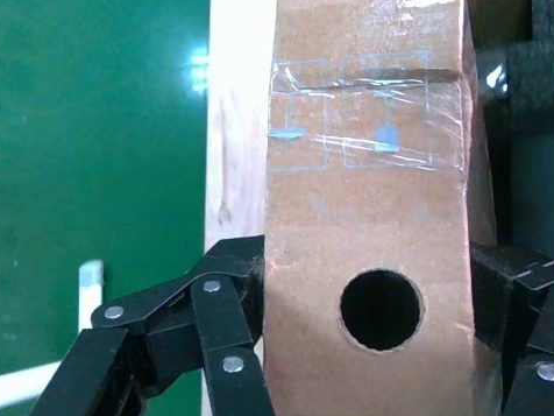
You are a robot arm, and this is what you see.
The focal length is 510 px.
Q1. depth from camera for the spot at pixel 356,408
Spell it out.
A1. One hundred twenty-three millimetres

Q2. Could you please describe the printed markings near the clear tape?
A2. Light blue outlined squares with symbols

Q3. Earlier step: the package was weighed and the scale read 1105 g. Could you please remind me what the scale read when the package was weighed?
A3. 1105 g

Q4. what depth is the box at 366,191 at
Spell it out.
A4. One hundred thirty-one millimetres

Q5. So how far away from us is the spot at pixel 381,168 in this picture? Spell it out.
A5. One hundred thirty-one millimetres

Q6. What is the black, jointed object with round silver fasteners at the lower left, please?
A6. It is part of the robot's gripper.

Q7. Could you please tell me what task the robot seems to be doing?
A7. The gripper seems to be grasping or handling a cardboard box.

Q8. Hey, which is nearer the camera, the spot at pixel 292,103 or the spot at pixel 523,396?
A8. The spot at pixel 523,396

